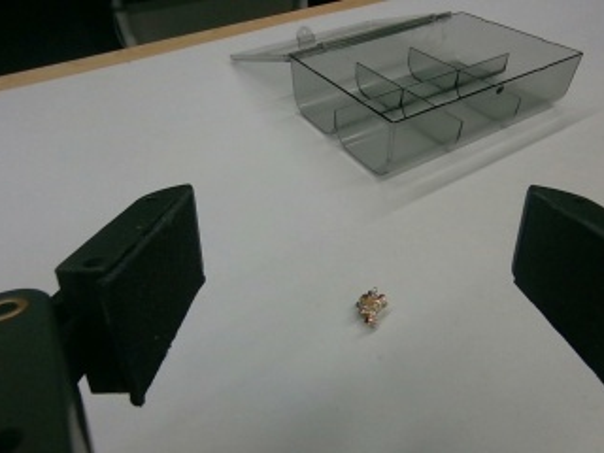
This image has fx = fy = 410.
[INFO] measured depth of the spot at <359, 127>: 27 cm.
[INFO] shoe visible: No.
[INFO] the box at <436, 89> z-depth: 34 cm.
